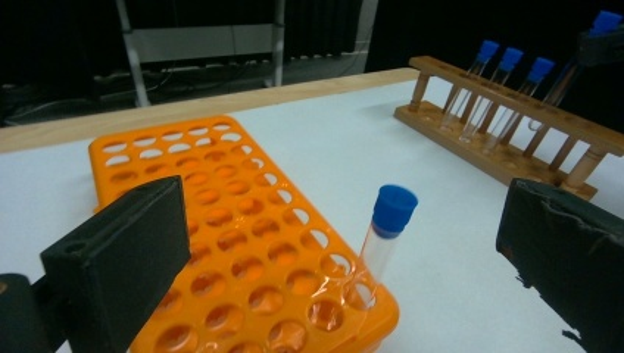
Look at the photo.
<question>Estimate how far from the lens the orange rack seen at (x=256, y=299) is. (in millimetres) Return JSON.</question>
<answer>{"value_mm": 170}</answer>
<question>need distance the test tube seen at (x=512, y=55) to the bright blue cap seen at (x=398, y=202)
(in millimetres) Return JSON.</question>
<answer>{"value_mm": 303}</answer>
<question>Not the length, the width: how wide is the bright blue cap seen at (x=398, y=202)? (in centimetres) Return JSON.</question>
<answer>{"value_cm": 1.4}</answer>
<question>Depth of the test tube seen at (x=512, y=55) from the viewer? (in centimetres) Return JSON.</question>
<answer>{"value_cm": 33.3}</answer>
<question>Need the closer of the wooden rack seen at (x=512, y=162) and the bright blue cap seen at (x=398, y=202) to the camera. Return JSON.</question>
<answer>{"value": "bright blue cap"}</answer>
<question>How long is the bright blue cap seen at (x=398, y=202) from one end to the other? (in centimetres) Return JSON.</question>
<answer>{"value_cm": 2.2}</answer>
